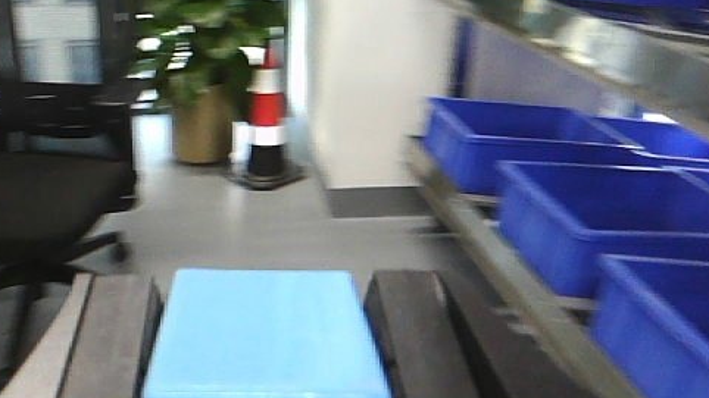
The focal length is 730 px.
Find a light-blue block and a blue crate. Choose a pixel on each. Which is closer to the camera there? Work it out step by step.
Light-blue block: at (268, 395), depth ~ 8.6 cm
Blue crate: at (661, 322), depth ~ 110.3 cm
Comparison: 8.6 < 110.3
Closer to the camera: light-blue block
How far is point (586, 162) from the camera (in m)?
1.803
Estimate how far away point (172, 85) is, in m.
2.552
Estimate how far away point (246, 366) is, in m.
0.090
